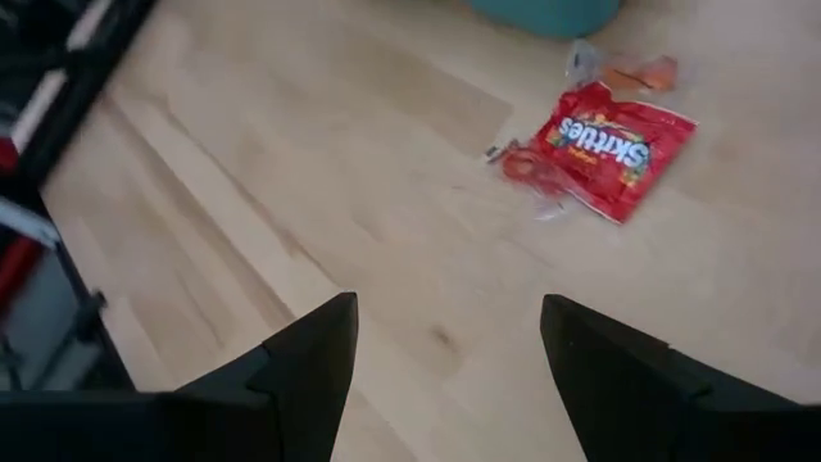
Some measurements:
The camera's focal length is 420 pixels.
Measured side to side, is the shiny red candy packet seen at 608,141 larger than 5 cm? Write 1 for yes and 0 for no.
1
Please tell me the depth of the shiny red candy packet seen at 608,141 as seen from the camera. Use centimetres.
around 25.5 cm
